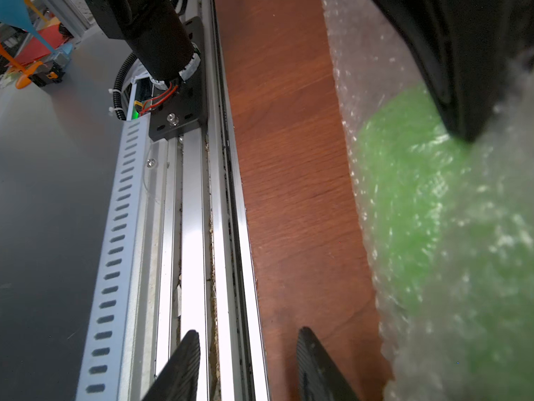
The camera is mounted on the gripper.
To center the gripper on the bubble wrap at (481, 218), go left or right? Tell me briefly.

I'm going with right.

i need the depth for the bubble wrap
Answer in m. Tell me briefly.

I'd say 0.066 meters.

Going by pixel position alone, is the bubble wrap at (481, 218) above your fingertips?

Yes.

